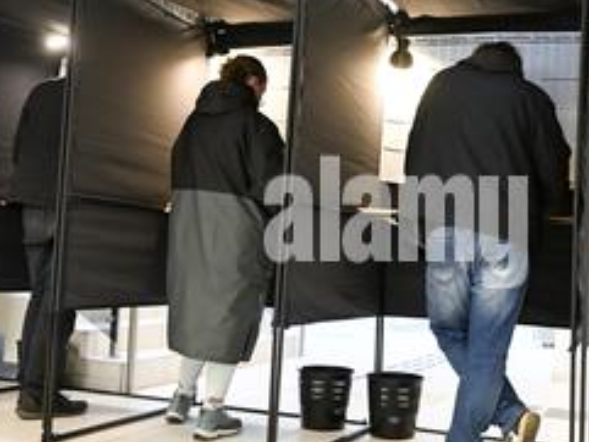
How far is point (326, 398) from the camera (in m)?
3.459
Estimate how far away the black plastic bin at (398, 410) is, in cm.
335.7
